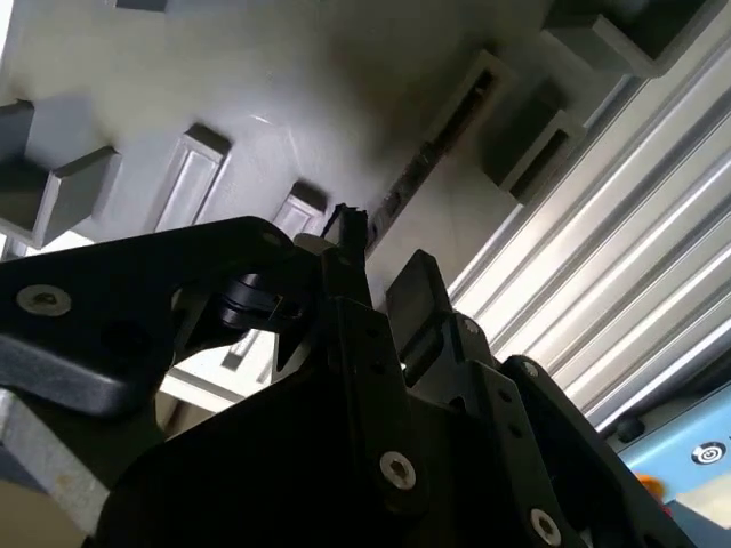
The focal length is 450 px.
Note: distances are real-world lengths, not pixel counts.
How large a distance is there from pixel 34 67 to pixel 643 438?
343mm

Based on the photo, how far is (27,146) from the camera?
0.19 m

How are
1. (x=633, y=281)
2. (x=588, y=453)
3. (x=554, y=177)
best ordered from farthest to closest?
(x=633, y=281) > (x=554, y=177) > (x=588, y=453)

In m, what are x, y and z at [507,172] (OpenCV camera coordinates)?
(0.056, -0.039, 0.176)

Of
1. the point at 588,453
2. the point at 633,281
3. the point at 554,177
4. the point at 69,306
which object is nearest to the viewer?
the point at 69,306

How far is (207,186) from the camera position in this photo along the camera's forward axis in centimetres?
19.0

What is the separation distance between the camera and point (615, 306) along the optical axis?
239mm

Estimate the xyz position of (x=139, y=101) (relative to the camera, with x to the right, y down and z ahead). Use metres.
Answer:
(-0.089, -0.069, 0.178)

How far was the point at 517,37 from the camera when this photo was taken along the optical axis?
0.17 metres

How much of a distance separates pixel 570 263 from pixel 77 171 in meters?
0.22

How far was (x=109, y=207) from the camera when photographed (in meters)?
0.20

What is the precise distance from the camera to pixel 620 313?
24.1cm

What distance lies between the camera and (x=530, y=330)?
24.6cm

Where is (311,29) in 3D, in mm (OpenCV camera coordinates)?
(-20, -91, 167)

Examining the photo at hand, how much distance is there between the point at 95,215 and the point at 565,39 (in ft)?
0.68

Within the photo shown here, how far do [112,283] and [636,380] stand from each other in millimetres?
285

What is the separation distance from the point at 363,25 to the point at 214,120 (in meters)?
0.07

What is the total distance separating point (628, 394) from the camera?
0.27 meters

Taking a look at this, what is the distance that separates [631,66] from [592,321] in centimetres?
14.2

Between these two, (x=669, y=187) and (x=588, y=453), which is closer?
(x=588, y=453)

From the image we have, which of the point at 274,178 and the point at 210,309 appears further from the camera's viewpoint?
the point at 274,178

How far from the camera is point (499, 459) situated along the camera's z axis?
0.07m
